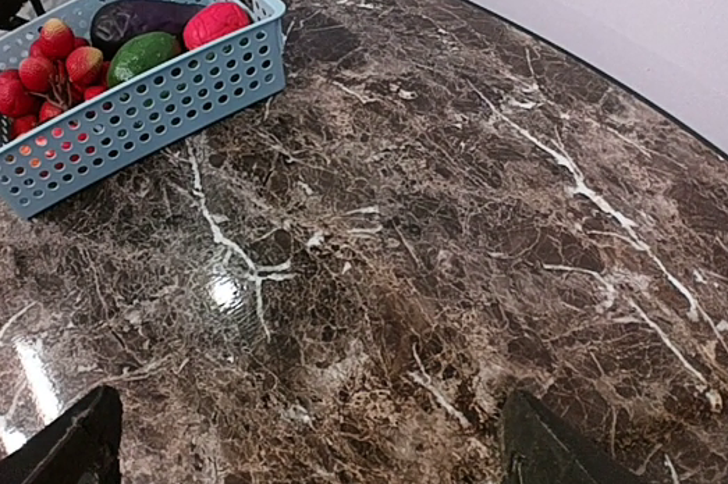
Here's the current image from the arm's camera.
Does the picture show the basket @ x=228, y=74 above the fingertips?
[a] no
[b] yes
b
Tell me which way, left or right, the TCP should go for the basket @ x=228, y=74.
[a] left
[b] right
a
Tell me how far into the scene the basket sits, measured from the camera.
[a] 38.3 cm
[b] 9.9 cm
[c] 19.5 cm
a
